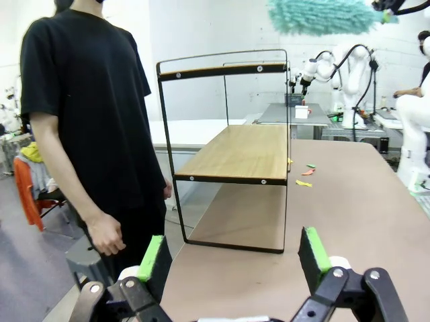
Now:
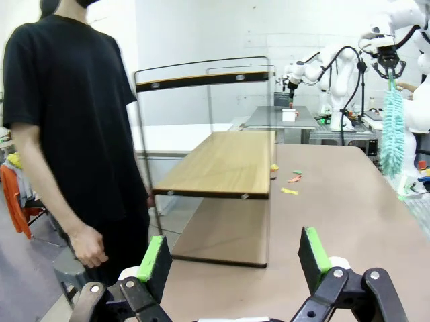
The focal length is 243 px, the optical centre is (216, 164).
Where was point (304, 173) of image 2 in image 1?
[318, 167]
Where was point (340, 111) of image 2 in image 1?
[353, 108]
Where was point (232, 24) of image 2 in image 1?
[245, 21]
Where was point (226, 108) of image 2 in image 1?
[239, 105]
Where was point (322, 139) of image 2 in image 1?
[335, 137]
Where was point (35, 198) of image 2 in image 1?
[49, 191]
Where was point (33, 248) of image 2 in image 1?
[45, 240]
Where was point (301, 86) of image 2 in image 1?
[314, 83]
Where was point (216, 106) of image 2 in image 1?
[229, 103]
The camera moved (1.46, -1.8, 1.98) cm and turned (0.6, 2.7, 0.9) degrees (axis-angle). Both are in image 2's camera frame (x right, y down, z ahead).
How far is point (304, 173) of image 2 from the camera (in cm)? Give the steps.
Same point in image 1: (318, 167)
Lens distortion: too large to triangulate
Depth ≈ 79.7 cm
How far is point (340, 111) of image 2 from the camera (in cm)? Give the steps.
Same point in image 1: (353, 108)
Lens distortion: too large to triangulate
Depth ≈ 183.0 cm
